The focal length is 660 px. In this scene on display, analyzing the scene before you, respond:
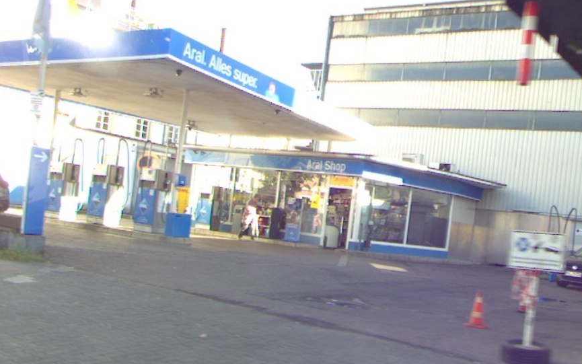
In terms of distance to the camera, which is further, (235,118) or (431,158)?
(431,158)

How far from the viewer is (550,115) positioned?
1049 inches

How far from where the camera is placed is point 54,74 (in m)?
19.0

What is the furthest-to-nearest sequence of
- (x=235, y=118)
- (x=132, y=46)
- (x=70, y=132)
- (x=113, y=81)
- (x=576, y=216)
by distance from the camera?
(x=70, y=132), (x=576, y=216), (x=235, y=118), (x=113, y=81), (x=132, y=46)

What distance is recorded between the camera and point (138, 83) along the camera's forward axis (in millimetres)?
18301

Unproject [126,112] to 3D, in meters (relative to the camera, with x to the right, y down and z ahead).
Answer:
(-5.60, -2.30, 24.51)

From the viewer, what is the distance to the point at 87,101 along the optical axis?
2337cm

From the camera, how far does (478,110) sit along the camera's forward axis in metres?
28.6

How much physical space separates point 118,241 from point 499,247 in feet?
53.5

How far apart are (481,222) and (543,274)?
863 inches

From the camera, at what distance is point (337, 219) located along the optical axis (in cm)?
2673

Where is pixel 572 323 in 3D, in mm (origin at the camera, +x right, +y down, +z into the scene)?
(4852, 2324, 10762)

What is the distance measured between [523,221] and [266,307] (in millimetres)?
19974

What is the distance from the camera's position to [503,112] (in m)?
27.8

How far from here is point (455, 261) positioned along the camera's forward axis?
26942mm

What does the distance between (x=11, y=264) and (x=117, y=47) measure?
19.7 feet

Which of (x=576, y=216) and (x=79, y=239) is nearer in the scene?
(x=79, y=239)

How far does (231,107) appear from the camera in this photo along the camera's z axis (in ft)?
66.1

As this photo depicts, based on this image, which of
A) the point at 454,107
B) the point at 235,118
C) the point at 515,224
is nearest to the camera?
the point at 235,118

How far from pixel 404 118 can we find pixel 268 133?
357 inches

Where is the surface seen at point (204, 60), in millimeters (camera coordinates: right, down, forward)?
(-1897, -2642, 15927)

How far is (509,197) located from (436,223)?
4859mm

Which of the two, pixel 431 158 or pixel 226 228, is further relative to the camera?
pixel 431 158
